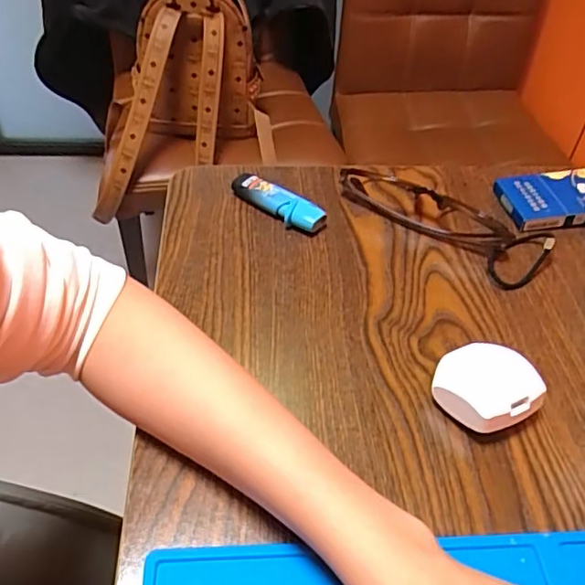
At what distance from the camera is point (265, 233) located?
1.486 ft

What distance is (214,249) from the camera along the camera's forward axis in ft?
1.43

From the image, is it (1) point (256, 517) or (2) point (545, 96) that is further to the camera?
(2) point (545, 96)

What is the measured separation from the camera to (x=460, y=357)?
13.76 inches

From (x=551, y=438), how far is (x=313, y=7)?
41.35 inches

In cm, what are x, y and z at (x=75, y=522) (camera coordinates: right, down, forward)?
(-17.2, 18.2, 46.8)

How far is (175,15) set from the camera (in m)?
0.94

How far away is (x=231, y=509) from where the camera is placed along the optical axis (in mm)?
296

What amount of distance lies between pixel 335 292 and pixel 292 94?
3.142 ft

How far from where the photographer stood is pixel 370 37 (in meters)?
1.25

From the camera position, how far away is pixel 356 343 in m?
0.38

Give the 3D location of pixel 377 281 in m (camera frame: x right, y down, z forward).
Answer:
(0.061, -0.007, 0.419)

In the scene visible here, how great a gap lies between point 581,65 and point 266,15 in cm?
63.4

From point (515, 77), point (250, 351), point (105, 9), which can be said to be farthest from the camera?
point (515, 77)

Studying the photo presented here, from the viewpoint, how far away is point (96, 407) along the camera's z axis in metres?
1.25

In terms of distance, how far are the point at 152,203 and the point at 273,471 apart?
34.61 inches

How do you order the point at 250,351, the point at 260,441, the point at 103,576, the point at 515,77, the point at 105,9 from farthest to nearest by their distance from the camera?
the point at 515,77, the point at 105,9, the point at 103,576, the point at 250,351, the point at 260,441

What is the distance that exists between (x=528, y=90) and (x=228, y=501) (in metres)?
1.25

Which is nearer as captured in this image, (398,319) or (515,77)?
(398,319)

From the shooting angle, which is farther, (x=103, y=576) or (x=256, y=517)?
(x=103, y=576)

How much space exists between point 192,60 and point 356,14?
38.2cm

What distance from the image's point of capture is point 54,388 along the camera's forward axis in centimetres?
123.1

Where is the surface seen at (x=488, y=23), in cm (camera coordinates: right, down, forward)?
(40.0, -54.9, 120.3)
